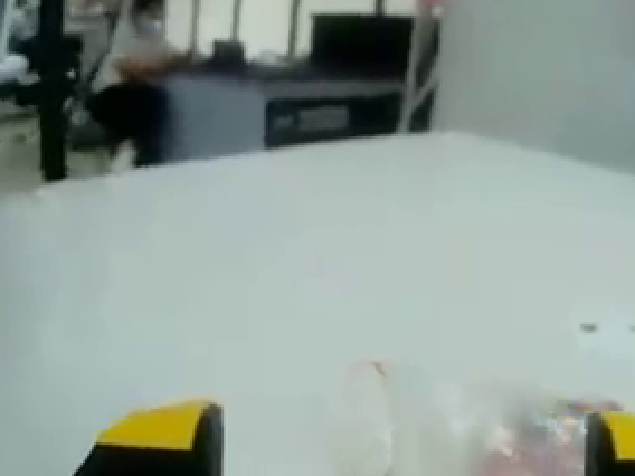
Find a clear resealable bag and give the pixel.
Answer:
[506,465]

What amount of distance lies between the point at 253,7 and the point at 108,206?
4.393 metres

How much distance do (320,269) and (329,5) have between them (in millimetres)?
3822

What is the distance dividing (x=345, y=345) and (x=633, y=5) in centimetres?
247.1

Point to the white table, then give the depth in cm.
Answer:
(70, 291), 27.6 cm

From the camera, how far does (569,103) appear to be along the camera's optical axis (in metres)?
2.127

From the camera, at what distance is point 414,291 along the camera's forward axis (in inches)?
12.22

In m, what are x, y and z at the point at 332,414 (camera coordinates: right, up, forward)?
(0.005, -0.078, 0.201)

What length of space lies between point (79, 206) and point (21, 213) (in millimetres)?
60

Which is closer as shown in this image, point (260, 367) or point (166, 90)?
point (260, 367)

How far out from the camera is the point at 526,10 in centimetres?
211.2

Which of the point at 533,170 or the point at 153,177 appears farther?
the point at 533,170

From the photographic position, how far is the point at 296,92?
2.085m

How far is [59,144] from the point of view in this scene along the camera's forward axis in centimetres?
54.7

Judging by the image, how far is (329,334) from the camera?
0.853ft

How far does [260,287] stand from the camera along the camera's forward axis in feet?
1.001

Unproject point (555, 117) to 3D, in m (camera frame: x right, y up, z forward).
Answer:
(1.229, 0.621, 2.189)

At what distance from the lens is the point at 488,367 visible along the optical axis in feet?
0.765

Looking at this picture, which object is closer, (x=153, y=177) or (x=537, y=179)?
(x=153, y=177)
